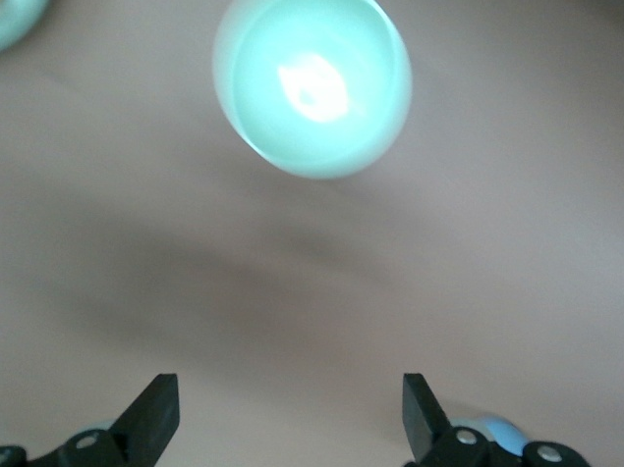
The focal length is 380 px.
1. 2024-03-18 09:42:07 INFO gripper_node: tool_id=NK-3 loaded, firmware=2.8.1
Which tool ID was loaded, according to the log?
The log says the tool ID loaded was NK-3.
2. For this image, is pixel (313, 317) less than 200 millimeters away from the camera? Yes or no?
No
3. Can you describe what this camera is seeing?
Two black gripper fingers reach in from the bottom over a plain, greyish surface with soft shadows. A round, pale turquoise cup or bowl sits near the top, with part of a similar-coloured item at the top left corner. Something light blue is partly hidden behind the right finger.
4. Find which of the pale green bowl @ (312, 86) and pixel (452, 370) lies farther from the camera.
Pixel (452, 370)
5. Is pixel (241, 208) nearer to the point the photo was taken from than pixel (240, 129)? Yes or no?
No
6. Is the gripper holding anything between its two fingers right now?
No, nothing is between them.
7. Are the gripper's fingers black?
Yes, they're black.
